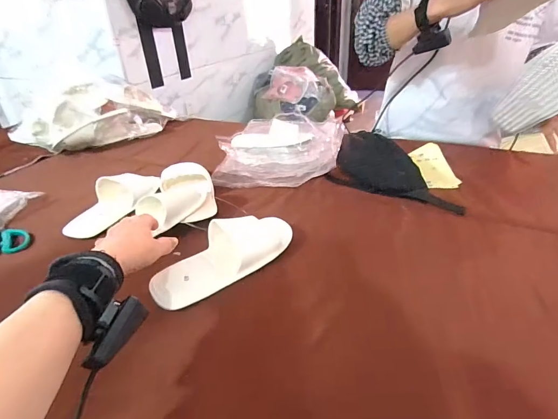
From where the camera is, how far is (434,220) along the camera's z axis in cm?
59.7

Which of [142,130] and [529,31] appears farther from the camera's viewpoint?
[142,130]

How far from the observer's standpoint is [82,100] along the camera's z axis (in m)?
1.05

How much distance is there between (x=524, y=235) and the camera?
56.7 centimetres

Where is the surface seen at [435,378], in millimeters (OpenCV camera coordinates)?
(167, 180, 355)

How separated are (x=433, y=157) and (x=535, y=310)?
452 millimetres

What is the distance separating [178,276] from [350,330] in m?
0.24

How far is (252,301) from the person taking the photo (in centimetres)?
45.9

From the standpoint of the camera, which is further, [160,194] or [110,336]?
[160,194]

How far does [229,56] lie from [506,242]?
2.49m

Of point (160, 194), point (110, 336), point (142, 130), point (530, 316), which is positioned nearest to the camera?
point (110, 336)

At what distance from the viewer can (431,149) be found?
31.57 inches

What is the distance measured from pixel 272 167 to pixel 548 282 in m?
0.57

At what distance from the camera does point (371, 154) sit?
753mm

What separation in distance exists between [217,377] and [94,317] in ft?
0.48

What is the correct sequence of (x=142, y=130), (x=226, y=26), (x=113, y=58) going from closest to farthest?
1. (x=142, y=130)
2. (x=113, y=58)
3. (x=226, y=26)

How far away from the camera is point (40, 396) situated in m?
0.23

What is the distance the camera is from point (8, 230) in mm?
616

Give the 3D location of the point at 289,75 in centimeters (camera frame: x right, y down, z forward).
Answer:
(8.8, -109.0, 272.5)

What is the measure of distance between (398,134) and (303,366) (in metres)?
0.79

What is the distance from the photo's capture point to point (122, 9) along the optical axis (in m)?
1.71

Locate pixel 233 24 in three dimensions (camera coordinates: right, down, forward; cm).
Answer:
(-33.8, -137.6, 248.7)

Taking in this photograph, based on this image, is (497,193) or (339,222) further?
(497,193)
